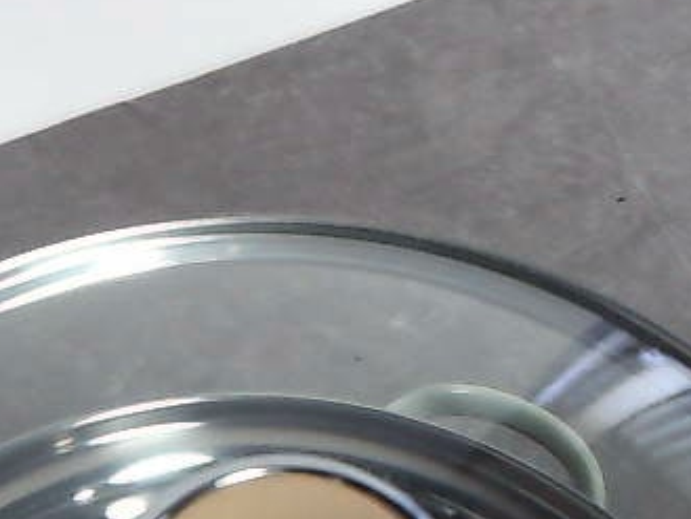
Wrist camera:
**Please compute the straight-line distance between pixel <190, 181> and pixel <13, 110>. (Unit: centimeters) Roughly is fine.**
13 cm

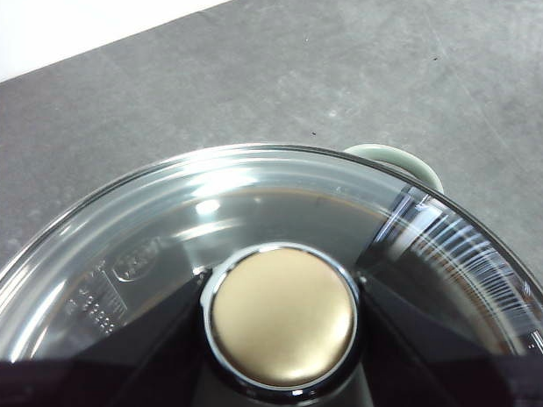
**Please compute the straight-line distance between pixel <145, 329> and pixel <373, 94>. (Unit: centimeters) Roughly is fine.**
44 cm

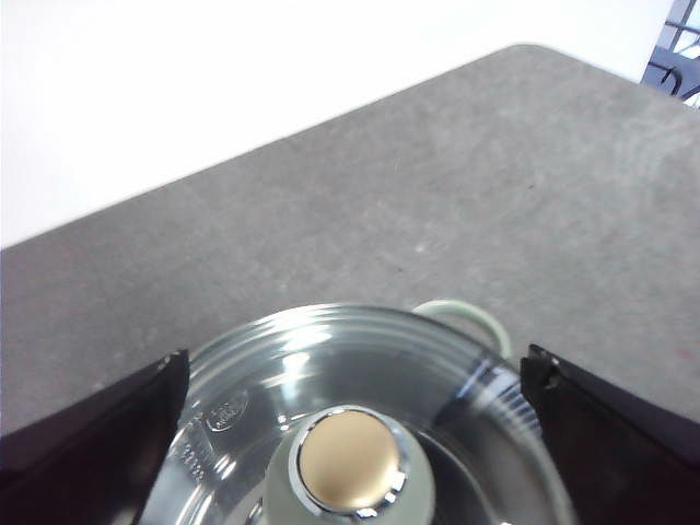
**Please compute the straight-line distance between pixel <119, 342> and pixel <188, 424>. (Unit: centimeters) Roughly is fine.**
23 cm

